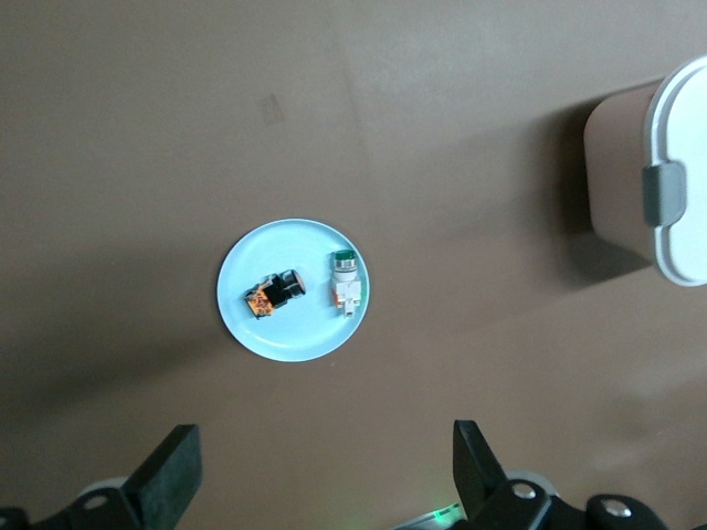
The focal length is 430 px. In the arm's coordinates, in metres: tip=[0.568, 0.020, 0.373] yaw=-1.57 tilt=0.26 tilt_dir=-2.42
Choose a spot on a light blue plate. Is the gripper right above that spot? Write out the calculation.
Light blue plate: pixel (307, 328)
Where the gripper would land: (295, 237)
Gap right in the image ≈ 0.008 m
Gap up in the image ≈ -0.120 m
Image right, in the arm's axes = (cos(yaw), sin(yaw)) = (cos(-1.57), sin(-1.57)) = (0.001, -1.000)
Image up, in the arm's axes = (-sin(yaw), cos(yaw)) = (1.000, 0.001)
Move = gap right × image right + gap up × image up = 0.008 × (0.001, -1.000) + (-0.120) × (1.000, 0.001) = (-0.120, -0.008) m
Goal = tip + move = (0.568, 0.020) + (-0.120, -0.008) = (0.448, 0.012) m
Length of the move = √((-0.120)² + (-0.008)²) = 0.120 m
Lined up (within 0.02 m)? 0.120 ≥ 0.02, so no
